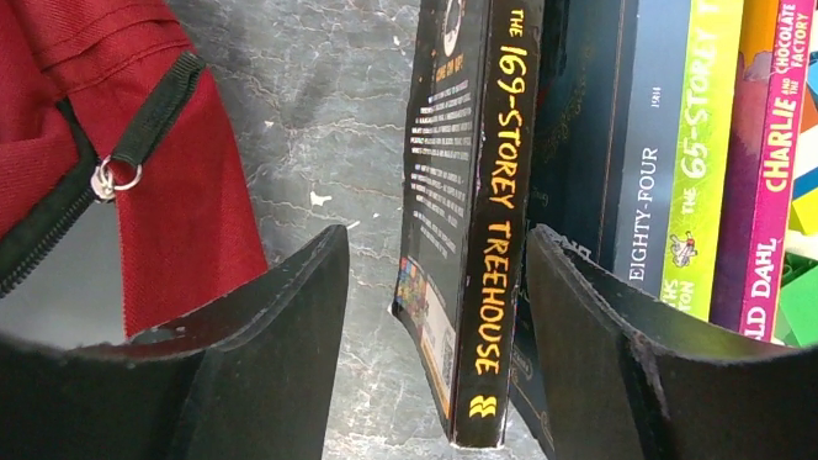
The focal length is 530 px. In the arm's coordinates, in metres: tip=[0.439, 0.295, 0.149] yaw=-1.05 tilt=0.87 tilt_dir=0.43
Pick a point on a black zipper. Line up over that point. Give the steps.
Black zipper: at (37, 233)
Where the gripper would land: (418, 209)
Error right in the picture: about -0.138 m
Error up in the picture: about -0.005 m
Picture right, in the arm's axes = (cos(yaw), sin(yaw)) = (cos(-1.05), sin(-1.05)) = (0.498, -0.867)
Picture up, in the arm's axes = (-sin(yaw), cos(yaw)) = (0.867, 0.498)
Move = error right * picture right + error up * picture up = -0.138 * (0.498, -0.867) + (-0.005) * (0.867, 0.498) = (-0.073, 0.117) m
New position = tip + move = (0.439, 0.295) + (-0.073, 0.117) = (0.366, 0.412) m
Distance to move = sqrt((-0.073)^2 + 0.117^2) = 0.138 m
Lined up before the move (within 0.02 m)? 0.138 >= 0.02, so no
